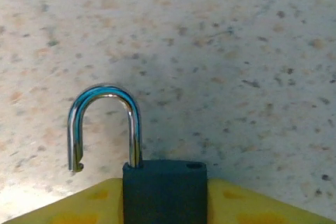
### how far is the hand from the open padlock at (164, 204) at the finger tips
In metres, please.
0.011

